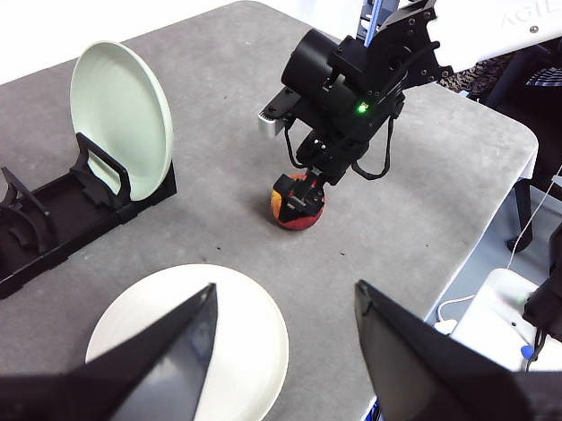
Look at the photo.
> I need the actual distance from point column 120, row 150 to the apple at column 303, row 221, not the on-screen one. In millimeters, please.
268 millimeters
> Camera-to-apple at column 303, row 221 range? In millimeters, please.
535 millimeters
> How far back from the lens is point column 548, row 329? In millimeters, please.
493 millimeters
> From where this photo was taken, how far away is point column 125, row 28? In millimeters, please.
859 millimeters
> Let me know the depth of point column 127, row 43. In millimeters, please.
851 millimeters
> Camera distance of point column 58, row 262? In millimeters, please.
496 millimeters
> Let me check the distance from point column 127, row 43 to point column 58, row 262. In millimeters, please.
543 millimeters
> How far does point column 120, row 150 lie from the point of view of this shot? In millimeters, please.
562 millimeters
